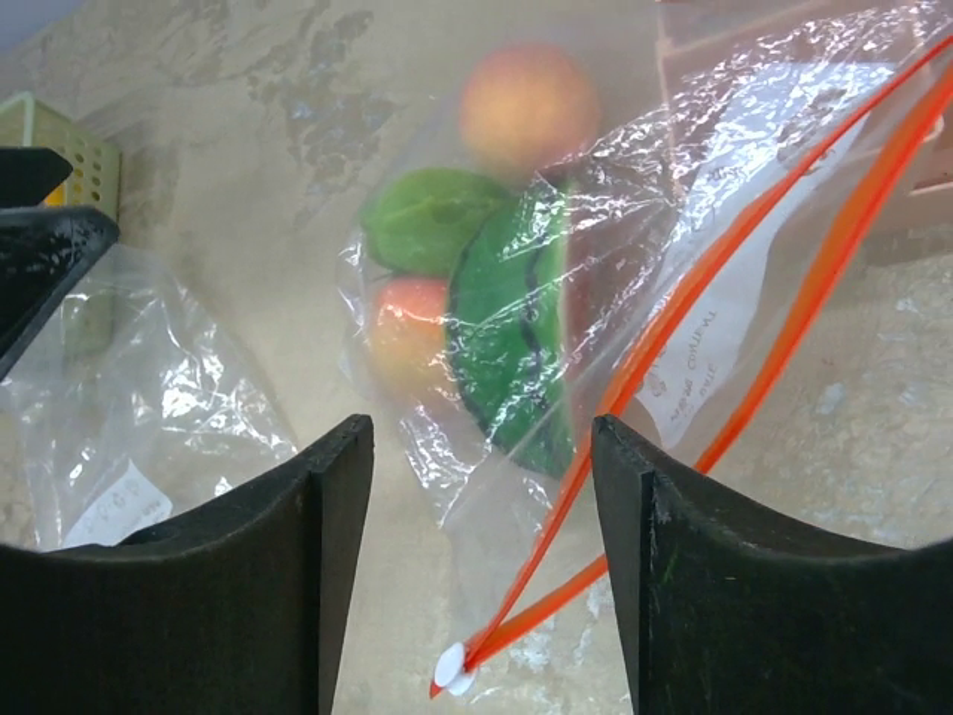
* **required lateral move for the white slider at 451,671:** left
